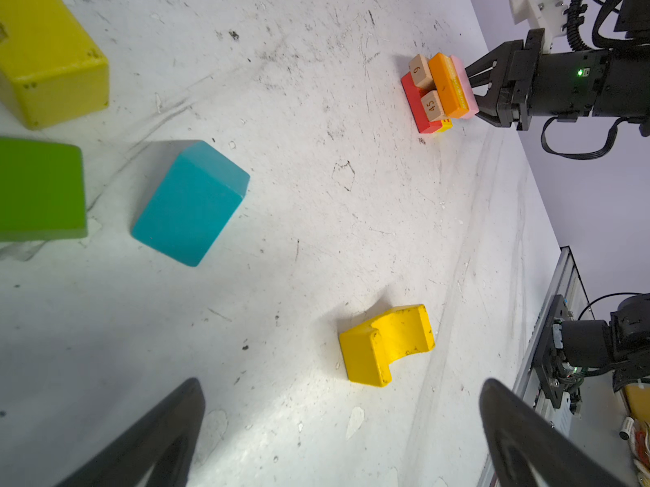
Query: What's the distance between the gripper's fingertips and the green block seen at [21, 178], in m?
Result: 0.128
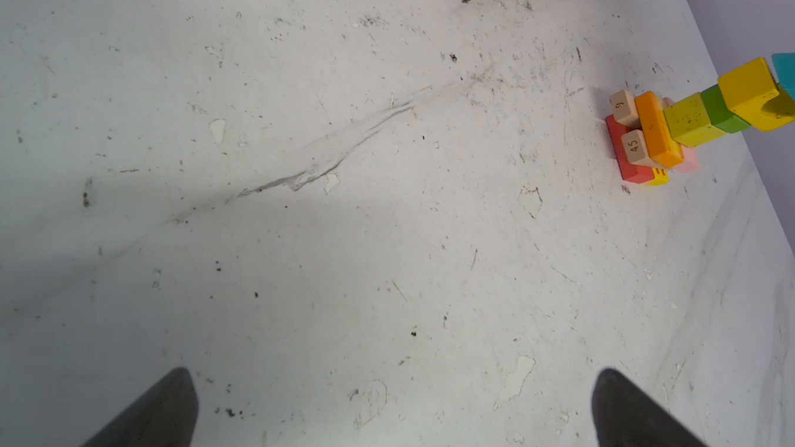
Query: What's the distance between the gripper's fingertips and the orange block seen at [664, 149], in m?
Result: 0.327
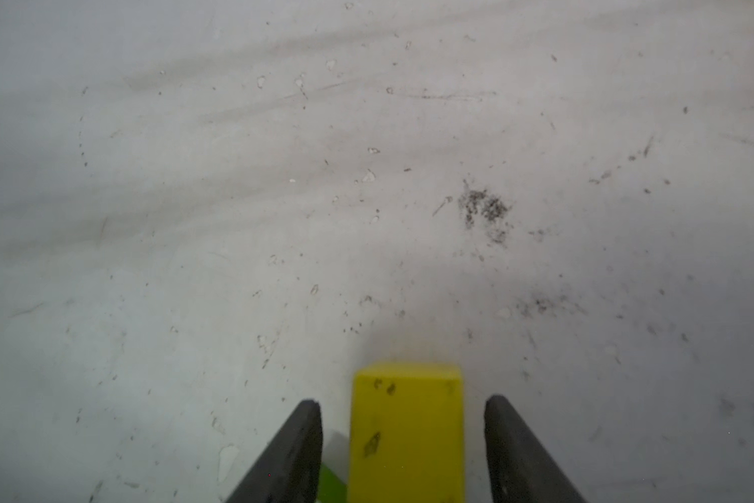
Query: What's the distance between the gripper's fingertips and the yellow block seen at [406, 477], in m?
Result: 0.014
